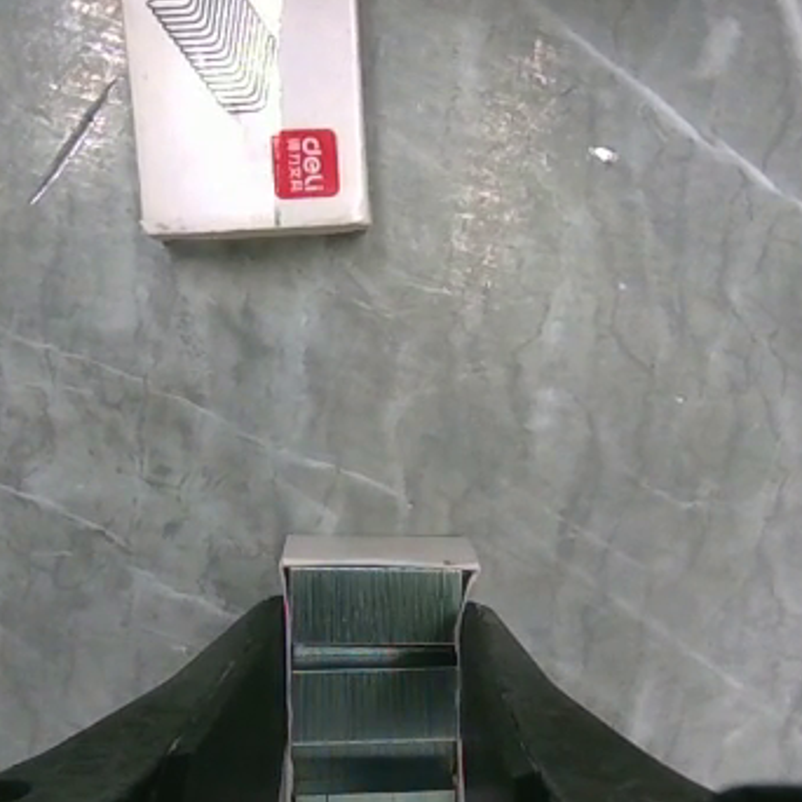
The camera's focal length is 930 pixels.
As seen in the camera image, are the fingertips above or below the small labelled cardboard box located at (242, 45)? below
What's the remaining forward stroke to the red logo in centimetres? about 3.1 centimeters
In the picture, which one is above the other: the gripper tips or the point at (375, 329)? the point at (375, 329)
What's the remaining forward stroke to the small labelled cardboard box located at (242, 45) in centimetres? about 3.9 centimeters
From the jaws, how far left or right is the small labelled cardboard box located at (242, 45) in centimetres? left 1.6 centimeters
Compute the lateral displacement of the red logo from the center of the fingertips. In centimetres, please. left 0.8 centimeters
